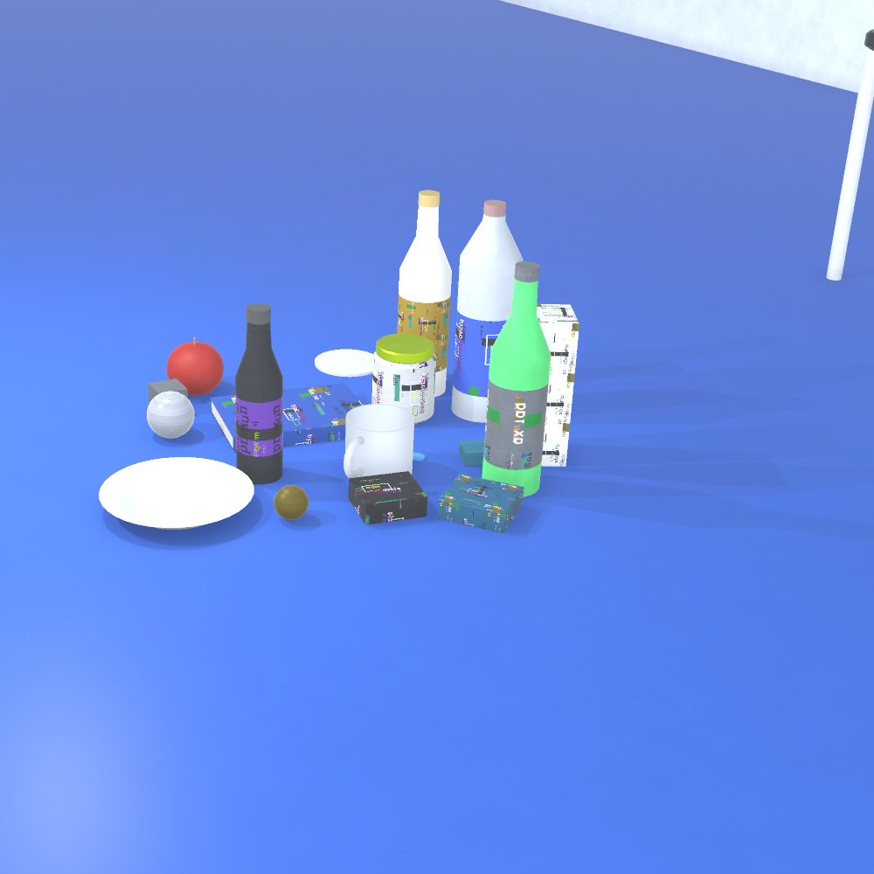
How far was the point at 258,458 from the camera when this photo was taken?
1797 millimetres

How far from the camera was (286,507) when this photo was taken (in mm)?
1707

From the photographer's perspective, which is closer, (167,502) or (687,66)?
(167,502)

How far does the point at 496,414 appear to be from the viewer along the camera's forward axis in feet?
5.82

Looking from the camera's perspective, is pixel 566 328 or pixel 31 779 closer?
pixel 31 779

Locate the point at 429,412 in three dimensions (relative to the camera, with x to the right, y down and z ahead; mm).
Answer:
(-11, -34, 2007)

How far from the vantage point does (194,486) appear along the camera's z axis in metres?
1.79

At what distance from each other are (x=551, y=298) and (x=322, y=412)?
0.69m

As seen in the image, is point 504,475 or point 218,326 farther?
point 218,326

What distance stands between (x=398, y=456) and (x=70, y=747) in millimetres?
636

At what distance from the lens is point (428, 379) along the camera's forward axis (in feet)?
6.49

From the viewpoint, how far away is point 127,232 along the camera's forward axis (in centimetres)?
274.4

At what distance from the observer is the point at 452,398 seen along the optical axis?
2.05 m

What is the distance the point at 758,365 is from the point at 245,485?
92.7 cm

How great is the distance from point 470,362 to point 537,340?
258 millimetres

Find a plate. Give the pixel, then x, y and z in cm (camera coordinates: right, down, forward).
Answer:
[176,492], at (-32.9, 7.0, 177.4)

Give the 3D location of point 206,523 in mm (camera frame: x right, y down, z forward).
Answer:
(-273, 102, 1667)

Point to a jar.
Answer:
[405, 374]

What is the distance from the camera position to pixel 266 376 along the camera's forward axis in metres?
1.76
